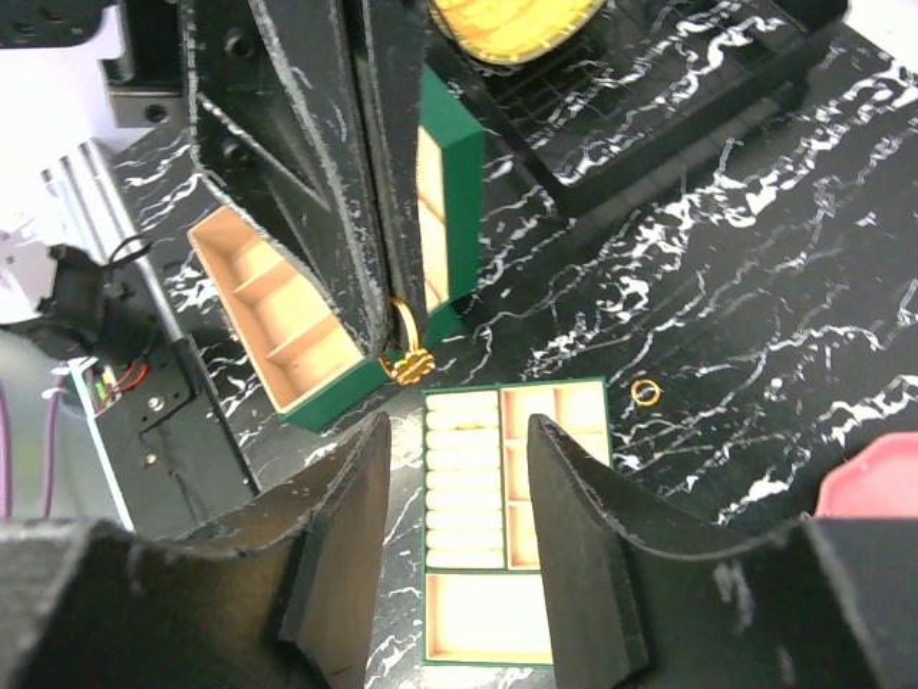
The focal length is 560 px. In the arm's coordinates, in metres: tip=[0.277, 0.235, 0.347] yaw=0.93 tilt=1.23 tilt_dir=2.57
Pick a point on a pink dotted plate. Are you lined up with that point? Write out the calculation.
Pink dotted plate: at (875, 487)
Where the gripper would land, going straight down: (549, 510)
Error right in the image ≈ 0.236 m
Error up in the image ≈ 0.009 m
Image right, in the arm's axes = (cos(yaw), sin(yaw)) = (cos(0.93), sin(0.93)) = (0.598, 0.802)
Image up, in the arm's axes = (-sin(yaw), cos(yaw)) = (-0.802, 0.598)
Move = error right × image right + error up × image up = 0.236 × (0.598, 0.802) + 0.009 × (-0.802, 0.598) = (0.134, 0.195) m
New position = tip + move = (0.277, 0.235) + (0.134, 0.195) = (0.411, 0.430) m
Distance to move = √(0.134² + 0.195²) = 0.237 m
Lined up (within 0.02 m)? 0.237 ≥ 0.02, so no
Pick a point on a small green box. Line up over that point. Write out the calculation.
Small green box: at (482, 599)
Where the gripper would land, going straight down: (549, 510)
Error right in the image ≈ -0.054 m
Error up in the image ≈ -0.066 m
Image right, in the arm's axes = (cos(yaw), sin(yaw)) = (cos(0.93), sin(0.93)) = (0.598, 0.802)
Image up, in the arm's axes = (-sin(yaw), cos(yaw)) = (-0.802, 0.598)
Move = error right × image right + error up × image up = -0.054 × (0.598, 0.802) + (-0.066) × (-0.802, 0.598) = (0.021, -0.083) m
New position = tip + move = (0.277, 0.235) + (0.021, -0.083) = (0.298, 0.152) m
Distance to move = √(0.021² + (-0.083)²) = 0.086 m
Lined up before moving (within 0.02 m)? 0.086 ≥ 0.02, so no
